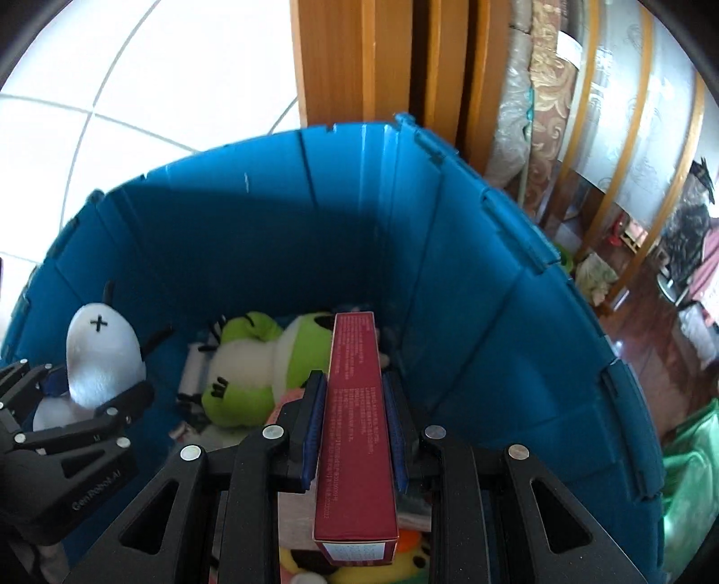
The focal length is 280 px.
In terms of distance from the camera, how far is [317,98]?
0.399 m

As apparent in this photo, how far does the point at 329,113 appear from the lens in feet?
1.423

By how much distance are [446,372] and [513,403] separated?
8.4 cm

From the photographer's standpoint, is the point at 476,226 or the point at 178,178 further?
the point at 178,178

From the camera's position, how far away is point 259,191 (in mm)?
288

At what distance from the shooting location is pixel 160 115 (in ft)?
1.146

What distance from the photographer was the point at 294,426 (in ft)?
0.265

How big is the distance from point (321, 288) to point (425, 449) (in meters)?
0.353

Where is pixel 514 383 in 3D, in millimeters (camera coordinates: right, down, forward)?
(88, 42, 130)

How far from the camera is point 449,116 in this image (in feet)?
1.599

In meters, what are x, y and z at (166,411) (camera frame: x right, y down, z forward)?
(-0.253, 0.141, 0.291)

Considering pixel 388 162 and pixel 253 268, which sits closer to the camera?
pixel 388 162

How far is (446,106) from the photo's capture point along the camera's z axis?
0.463 metres

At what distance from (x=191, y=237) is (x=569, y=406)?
397mm

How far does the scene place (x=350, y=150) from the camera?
0.278 metres

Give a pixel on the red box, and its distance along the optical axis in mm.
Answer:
(357, 431), 91 mm

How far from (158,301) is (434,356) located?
1.194 feet

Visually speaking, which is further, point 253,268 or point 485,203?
point 253,268
